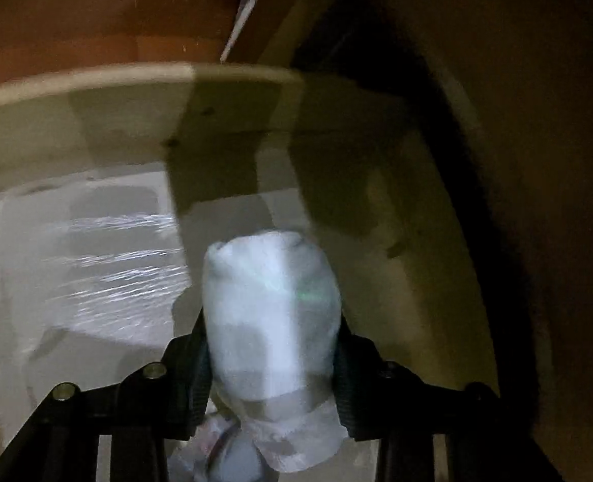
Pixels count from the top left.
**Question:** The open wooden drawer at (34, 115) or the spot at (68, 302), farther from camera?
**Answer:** spot at (68, 302)

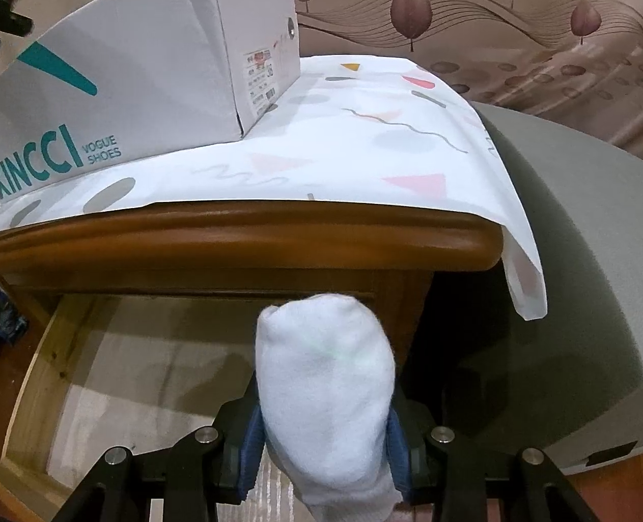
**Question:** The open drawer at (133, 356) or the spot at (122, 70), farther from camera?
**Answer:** open drawer at (133, 356)

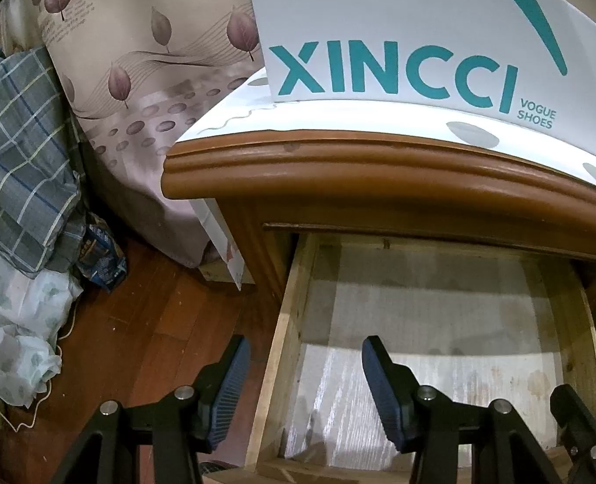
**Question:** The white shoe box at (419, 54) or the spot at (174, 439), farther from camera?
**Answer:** white shoe box at (419, 54)

